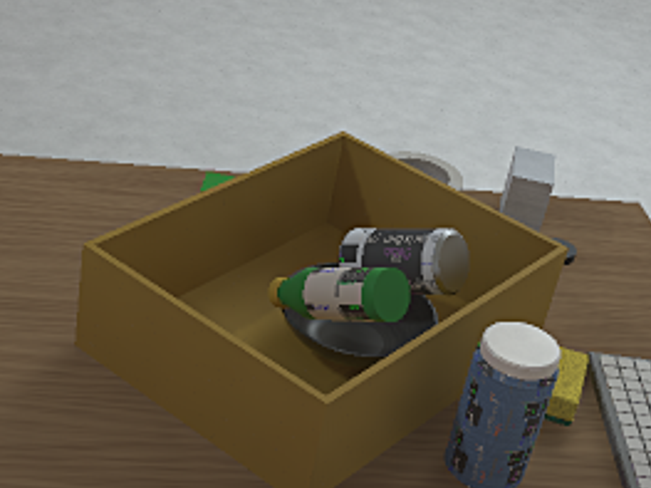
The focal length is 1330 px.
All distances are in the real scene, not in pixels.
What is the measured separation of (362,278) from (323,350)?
110mm

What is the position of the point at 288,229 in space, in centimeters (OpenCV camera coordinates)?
(-4.3, -1.7, 151.6)

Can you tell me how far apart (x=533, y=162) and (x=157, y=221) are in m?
0.536

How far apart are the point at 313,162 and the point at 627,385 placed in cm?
41.5

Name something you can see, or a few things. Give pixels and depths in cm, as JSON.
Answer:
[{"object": "block", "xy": [528, 187], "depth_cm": 160.1}, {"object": "can", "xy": [414, 253], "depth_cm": 132.3}, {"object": "jar", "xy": [503, 407], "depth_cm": 116.8}]

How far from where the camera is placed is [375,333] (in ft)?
4.587

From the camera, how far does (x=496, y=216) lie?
56.04 inches

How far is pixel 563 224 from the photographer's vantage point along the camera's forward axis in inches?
66.11

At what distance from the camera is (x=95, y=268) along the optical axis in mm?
1242

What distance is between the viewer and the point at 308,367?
133.4 centimetres

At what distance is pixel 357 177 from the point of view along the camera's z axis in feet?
5.008

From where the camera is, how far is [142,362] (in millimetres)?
1243

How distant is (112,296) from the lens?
123.9 centimetres

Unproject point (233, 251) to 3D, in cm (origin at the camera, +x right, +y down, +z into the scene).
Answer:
(-10.0, 0.8, 144.6)
